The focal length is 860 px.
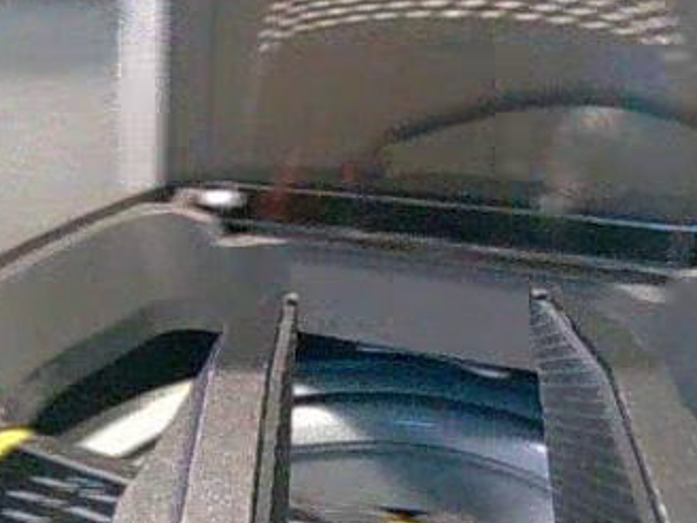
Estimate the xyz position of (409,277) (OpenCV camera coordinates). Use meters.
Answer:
(0.038, 0.009, 0.548)

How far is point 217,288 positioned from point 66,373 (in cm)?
11.8

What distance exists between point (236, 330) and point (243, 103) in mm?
524

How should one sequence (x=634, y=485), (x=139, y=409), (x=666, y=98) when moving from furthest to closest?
(x=139, y=409), (x=666, y=98), (x=634, y=485)

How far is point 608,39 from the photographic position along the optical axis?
495 mm

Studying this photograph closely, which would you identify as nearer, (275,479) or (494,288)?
(275,479)

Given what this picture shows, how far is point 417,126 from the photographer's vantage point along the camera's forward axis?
0.56 metres

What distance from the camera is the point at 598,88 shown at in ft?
1.66

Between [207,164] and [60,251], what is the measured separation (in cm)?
14.1

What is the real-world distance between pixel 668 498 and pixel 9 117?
2.260 ft

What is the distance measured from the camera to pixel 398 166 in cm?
57.1

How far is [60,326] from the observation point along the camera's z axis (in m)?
0.51

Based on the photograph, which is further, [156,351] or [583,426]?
[156,351]

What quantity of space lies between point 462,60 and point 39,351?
0.31 meters

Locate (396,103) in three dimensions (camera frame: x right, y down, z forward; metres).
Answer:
(0.031, -0.104, 0.561)

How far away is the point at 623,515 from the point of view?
79 millimetres

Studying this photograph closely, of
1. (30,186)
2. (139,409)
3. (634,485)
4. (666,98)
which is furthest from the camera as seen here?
(30,186)

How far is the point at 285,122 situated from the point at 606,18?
8.75 inches

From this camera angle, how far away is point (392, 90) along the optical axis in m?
0.56

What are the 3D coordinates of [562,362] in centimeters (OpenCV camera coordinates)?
(2.5, 1.2, 10.2)

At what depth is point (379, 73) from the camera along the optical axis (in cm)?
55.9

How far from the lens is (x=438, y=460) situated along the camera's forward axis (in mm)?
574

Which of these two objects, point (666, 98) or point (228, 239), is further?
point (228, 239)
